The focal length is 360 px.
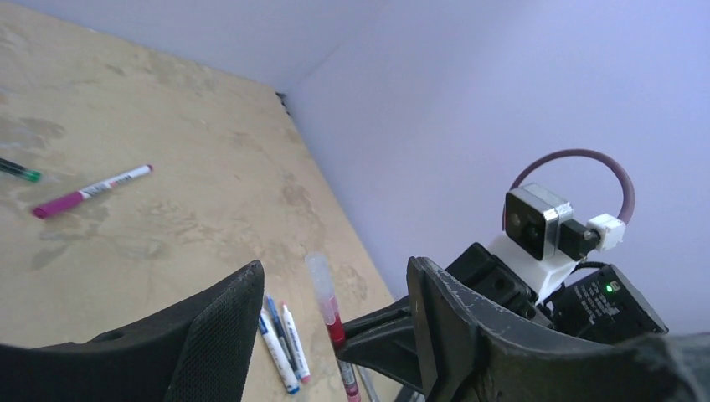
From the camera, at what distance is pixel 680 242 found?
0.612m

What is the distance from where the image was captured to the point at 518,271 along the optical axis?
0.811ft

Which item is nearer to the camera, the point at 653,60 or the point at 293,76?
the point at 653,60

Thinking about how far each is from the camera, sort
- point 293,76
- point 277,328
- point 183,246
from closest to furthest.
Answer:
point 183,246 < point 277,328 < point 293,76

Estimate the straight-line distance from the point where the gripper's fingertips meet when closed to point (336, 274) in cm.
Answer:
53.2

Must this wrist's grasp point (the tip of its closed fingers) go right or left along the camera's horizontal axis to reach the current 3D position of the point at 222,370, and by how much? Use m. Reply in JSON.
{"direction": "left", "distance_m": 0.030}

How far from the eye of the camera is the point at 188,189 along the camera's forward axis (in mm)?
491

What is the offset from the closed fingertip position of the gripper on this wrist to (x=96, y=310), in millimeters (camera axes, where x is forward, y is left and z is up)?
(178, 234, -73)

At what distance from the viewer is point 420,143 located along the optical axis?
79.4 cm

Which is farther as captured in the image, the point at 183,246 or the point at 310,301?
the point at 310,301

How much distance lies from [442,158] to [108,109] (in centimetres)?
59.4

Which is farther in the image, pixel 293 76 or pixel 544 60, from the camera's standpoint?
pixel 293 76

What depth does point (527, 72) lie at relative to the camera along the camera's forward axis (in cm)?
69.4

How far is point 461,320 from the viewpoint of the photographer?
0.088m

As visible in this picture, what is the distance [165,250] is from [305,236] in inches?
10.65

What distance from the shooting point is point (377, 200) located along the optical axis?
85.0cm

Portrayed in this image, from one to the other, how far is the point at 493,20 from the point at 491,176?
1.019 feet

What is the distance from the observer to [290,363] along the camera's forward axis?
46.3cm

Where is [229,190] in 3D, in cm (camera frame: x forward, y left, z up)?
(55.6, 20.3, 2.1)

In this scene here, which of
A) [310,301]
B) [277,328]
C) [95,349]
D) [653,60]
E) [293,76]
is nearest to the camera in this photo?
[95,349]

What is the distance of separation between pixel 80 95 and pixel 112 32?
15.5cm

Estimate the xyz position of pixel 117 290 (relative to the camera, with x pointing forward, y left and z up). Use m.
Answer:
(0.350, 0.239, -0.085)

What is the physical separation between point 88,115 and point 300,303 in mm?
370

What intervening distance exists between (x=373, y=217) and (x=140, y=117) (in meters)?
0.518

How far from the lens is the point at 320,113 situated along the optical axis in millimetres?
901

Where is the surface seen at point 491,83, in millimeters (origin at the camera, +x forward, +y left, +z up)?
(723, -265, 244)

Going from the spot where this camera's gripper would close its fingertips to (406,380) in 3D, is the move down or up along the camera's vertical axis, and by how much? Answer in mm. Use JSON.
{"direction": "down", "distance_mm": 95}
